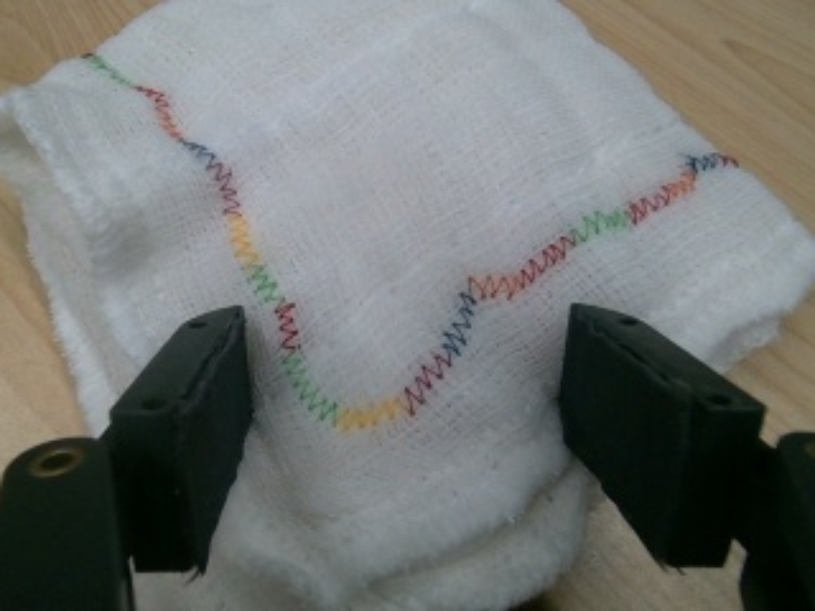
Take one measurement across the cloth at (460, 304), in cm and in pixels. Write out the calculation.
Real size ≈ 14.2 cm
Edge pixels: (52, 304), (795, 304)
Size in the image = 795 − 52 = 743 px
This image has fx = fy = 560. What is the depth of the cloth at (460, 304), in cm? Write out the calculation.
Distance = focal length × real size / size in the image = 560 × 14.2 / 743 = 10.7 cm
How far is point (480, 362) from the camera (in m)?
0.090
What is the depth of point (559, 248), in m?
0.093
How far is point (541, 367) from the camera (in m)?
0.091
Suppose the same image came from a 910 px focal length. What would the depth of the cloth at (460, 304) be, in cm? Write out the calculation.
Distance = focal length × real size / size in the image = 910 × 14.2 / 743 = 17.4 cm
